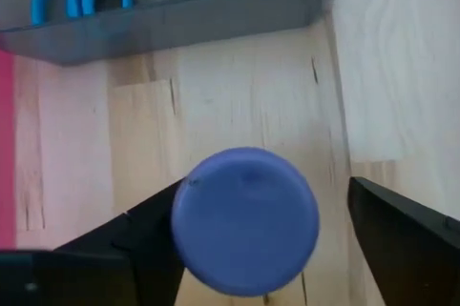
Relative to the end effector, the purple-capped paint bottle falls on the left.
